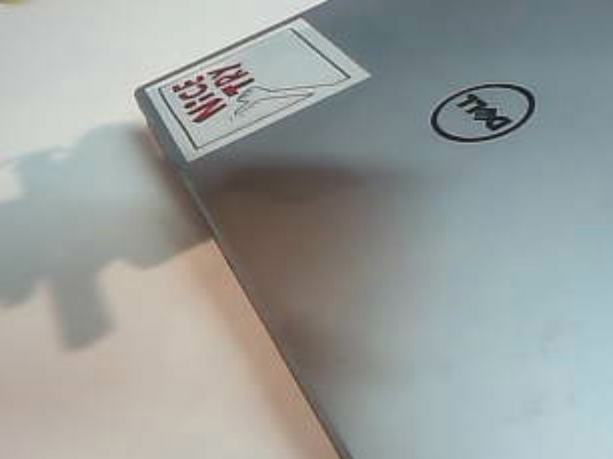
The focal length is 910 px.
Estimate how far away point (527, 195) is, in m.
0.305
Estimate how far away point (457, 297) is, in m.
0.276
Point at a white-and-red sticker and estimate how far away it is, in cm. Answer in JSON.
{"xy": [257, 87], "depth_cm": 43.0}
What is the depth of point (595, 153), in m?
0.313
